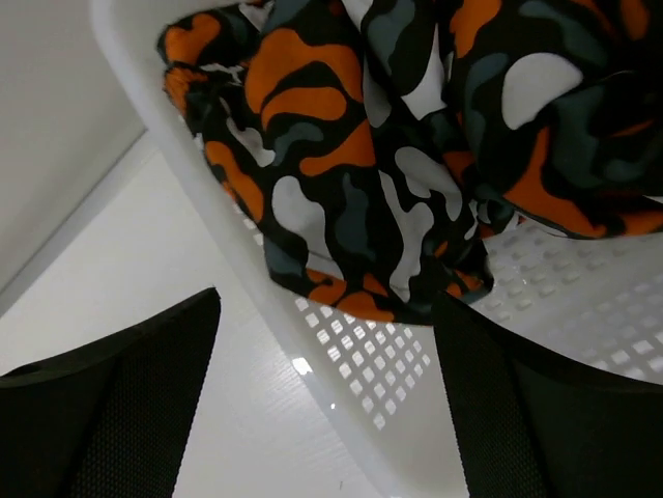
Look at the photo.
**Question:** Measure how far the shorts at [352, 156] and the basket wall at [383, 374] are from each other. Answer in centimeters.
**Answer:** 13.0 cm

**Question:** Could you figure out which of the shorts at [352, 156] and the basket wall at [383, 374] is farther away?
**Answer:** the basket wall

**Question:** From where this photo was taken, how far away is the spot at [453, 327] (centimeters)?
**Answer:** 11.8 cm

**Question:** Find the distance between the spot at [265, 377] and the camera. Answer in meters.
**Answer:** 0.339 m

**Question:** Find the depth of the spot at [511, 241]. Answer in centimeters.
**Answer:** 26.0 cm

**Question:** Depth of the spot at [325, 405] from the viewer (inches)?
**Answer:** 7.9 in

